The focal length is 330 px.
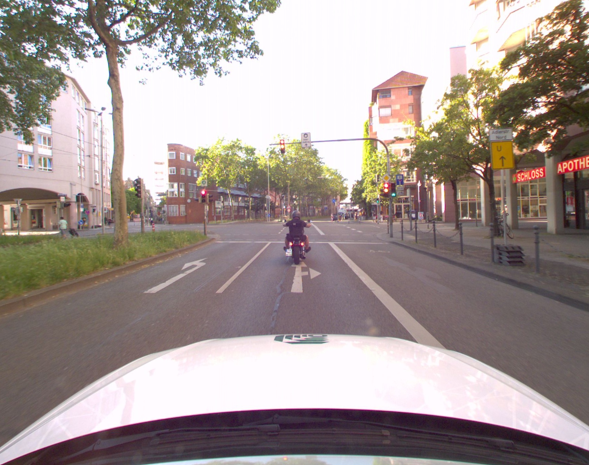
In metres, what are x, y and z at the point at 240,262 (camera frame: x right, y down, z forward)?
(-1.68, 0.90, 10.24)

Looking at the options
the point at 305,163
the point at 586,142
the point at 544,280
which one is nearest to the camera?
the point at 544,280

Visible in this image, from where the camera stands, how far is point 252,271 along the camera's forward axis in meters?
8.48

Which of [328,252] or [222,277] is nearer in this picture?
[222,277]

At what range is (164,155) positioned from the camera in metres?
71.1

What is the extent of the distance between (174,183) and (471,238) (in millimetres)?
66713

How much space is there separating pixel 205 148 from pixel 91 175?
62.6 ft

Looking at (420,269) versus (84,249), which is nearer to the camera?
(420,269)

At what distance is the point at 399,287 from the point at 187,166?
74636mm

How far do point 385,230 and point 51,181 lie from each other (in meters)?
41.6

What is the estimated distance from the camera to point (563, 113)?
857 centimetres

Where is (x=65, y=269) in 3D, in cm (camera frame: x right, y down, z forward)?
(-520, 82, 750)

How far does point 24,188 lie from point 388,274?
45394mm

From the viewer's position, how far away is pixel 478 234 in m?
17.3

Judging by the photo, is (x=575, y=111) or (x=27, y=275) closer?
(x=27, y=275)

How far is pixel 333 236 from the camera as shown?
19.4 meters

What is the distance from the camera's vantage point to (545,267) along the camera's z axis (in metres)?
7.51

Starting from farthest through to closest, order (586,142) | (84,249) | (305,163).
(305,163) > (84,249) > (586,142)

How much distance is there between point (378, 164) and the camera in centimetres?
4775

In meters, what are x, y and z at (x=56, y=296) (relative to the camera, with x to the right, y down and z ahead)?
(-4.52, 1.19, 6.32)

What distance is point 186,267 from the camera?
9454 millimetres

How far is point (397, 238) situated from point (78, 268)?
47.3 feet

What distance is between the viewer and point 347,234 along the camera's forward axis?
21.0 m
